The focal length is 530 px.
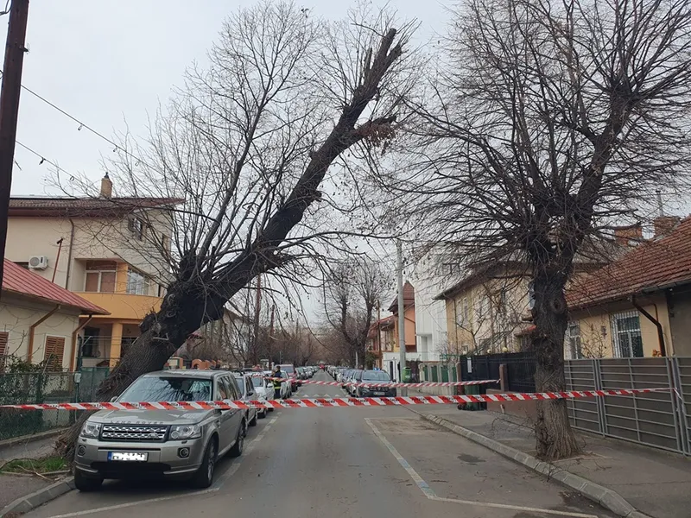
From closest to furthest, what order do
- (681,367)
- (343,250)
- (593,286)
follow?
(681,367)
(343,250)
(593,286)

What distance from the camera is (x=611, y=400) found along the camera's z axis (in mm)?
12000

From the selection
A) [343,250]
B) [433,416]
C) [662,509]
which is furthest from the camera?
[433,416]

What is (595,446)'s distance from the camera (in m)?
11.0

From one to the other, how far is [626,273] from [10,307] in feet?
54.7

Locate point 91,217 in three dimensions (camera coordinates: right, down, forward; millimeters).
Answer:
(-5550, -917, 11680)

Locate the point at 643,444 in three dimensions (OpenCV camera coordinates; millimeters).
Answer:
(5991, 3730, 10742)

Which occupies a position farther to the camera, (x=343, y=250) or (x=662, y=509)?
(x=343, y=250)

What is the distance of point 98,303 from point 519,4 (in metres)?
24.4

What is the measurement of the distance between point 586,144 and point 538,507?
6650 mm

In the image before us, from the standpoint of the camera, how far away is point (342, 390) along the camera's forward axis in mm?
43500

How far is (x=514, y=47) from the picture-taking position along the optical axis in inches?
403

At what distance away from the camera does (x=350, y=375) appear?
35.7m

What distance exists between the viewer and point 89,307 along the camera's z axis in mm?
19047

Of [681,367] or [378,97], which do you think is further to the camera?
[378,97]

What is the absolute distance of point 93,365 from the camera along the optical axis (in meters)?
27.0

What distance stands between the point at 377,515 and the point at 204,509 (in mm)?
2211

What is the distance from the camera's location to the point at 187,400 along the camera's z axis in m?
9.13

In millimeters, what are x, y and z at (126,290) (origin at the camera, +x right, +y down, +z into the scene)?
(-10734, 1546, 26156)

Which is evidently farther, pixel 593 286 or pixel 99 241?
pixel 593 286

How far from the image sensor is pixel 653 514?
6.35 meters

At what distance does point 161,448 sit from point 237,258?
16.7 feet

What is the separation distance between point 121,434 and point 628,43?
422 inches
